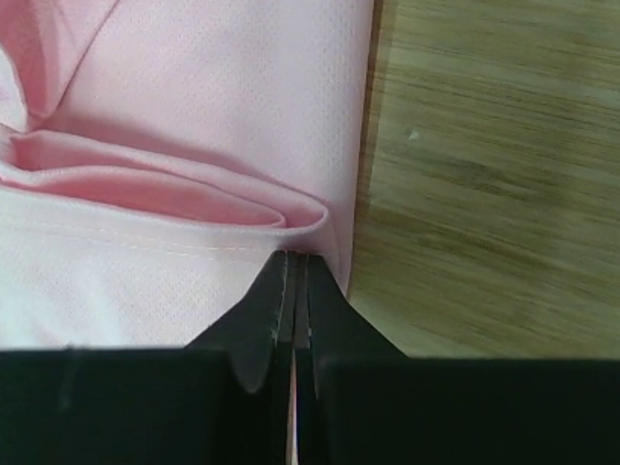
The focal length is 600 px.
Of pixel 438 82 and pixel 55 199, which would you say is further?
pixel 55 199

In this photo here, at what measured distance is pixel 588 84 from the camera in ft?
0.37

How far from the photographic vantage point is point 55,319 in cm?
19.1

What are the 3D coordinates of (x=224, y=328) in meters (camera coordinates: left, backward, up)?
(0.014, -0.096, -0.015)

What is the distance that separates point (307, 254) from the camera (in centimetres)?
14.5

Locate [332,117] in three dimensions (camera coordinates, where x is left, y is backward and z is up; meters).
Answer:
(-0.005, -0.135, 0.026)

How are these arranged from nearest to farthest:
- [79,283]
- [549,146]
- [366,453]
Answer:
[366,453]
[549,146]
[79,283]

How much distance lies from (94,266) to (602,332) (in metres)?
0.13

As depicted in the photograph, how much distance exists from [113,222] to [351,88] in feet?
0.24

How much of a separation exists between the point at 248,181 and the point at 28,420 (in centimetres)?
11.6

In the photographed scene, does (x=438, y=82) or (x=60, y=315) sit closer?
(x=438, y=82)

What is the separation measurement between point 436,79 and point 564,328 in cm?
6.1

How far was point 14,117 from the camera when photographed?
0.16m

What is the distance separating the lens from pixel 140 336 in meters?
0.18

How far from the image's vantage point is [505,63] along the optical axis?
12.0cm

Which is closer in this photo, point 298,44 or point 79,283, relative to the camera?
point 298,44

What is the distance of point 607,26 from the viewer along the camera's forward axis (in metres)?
0.11

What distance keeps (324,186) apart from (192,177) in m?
0.04

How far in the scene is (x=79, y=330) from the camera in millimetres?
188

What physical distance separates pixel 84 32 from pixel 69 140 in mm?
30

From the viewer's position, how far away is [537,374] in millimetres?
35

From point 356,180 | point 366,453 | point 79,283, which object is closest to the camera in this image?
point 366,453

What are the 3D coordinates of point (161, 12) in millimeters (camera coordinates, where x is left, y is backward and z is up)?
(37, -147, 55)
